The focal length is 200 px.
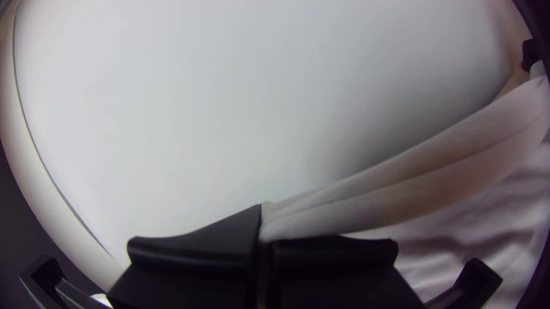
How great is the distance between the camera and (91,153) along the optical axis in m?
0.314

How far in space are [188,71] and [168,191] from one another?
0.220m

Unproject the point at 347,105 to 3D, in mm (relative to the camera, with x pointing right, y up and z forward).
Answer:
(136, 83, 283)

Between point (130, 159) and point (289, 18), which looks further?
point (130, 159)

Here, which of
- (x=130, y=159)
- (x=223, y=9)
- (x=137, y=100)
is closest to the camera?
(x=223, y=9)

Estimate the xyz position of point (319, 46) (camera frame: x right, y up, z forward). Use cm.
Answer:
(8.7, 16.5, 25.0)

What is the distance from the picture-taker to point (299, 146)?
309mm

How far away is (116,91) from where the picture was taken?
0.884ft

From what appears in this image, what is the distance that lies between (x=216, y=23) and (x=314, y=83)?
17.3 cm

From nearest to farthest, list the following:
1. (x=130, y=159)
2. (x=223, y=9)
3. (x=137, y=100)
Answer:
(x=223, y=9) < (x=137, y=100) < (x=130, y=159)

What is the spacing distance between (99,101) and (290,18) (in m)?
0.368

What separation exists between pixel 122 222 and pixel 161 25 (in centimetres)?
44.3

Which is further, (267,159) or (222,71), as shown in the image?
(267,159)

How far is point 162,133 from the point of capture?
300mm

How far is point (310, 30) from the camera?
0.241m

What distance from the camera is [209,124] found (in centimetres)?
29.6

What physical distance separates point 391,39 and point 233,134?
31.6 centimetres

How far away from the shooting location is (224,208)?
0.354 m

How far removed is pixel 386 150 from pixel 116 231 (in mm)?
661

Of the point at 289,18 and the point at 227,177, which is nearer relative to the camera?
the point at 289,18

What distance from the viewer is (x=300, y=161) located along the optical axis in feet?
1.047

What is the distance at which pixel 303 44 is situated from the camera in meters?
0.249

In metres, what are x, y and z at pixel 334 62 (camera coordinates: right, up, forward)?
(0.110, 0.144, 0.258)
